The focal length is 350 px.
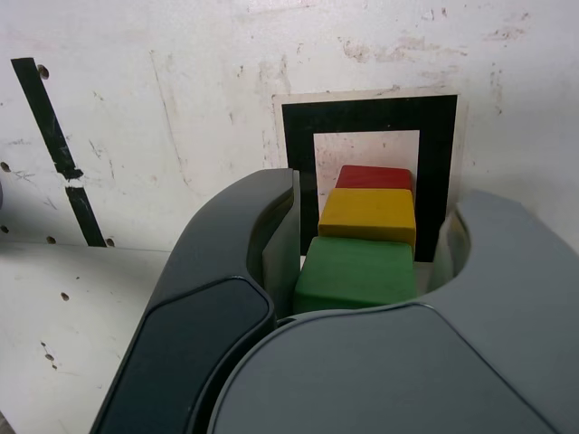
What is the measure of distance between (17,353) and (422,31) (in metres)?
0.536

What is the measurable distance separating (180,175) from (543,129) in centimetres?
22.1

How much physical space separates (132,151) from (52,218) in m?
0.117

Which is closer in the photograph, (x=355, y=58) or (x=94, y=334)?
(x=355, y=58)

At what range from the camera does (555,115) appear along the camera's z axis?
17.8 centimetres

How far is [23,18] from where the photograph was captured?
0.745ft

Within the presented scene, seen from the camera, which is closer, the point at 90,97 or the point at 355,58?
the point at 355,58

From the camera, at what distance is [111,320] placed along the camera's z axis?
0.349 m

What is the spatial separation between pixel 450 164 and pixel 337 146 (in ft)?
0.216

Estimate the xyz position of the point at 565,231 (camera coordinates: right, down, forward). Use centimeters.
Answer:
(16.1, 0.8, 20.2)

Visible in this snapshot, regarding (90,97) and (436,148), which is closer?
(436,148)

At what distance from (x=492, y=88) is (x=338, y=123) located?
0.081 meters

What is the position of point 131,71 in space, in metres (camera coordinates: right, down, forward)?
(-0.099, -0.093, 0.225)

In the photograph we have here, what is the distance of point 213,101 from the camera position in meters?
0.220

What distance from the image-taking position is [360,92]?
0.645 ft

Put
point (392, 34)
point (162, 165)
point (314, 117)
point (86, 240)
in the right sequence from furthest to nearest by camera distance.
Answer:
1. point (86, 240)
2. point (162, 165)
3. point (314, 117)
4. point (392, 34)

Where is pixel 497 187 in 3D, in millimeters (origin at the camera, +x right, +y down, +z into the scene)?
(121, -17, 201)

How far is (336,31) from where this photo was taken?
18.5 centimetres

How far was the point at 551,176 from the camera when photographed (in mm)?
191

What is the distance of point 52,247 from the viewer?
0.321 metres

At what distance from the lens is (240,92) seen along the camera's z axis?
0.214 m

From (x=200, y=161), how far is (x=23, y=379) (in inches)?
16.88

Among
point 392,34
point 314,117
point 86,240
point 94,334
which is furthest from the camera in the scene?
point 94,334
